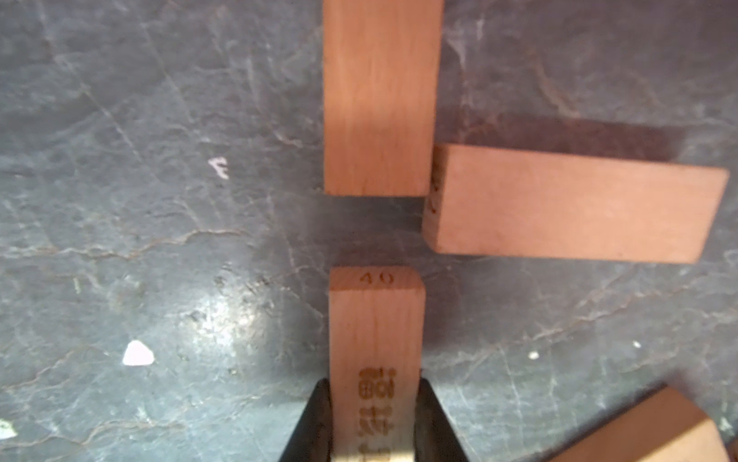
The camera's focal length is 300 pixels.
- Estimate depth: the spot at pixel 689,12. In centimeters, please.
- about 8.1 centimeters
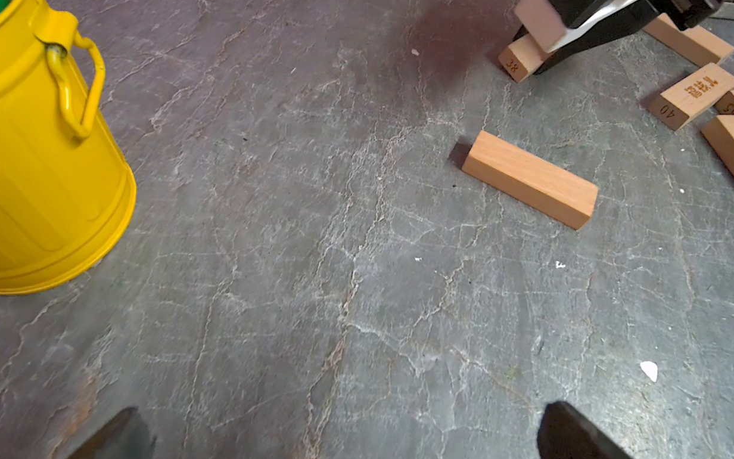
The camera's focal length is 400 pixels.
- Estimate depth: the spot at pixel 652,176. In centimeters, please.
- about 27.9 centimeters
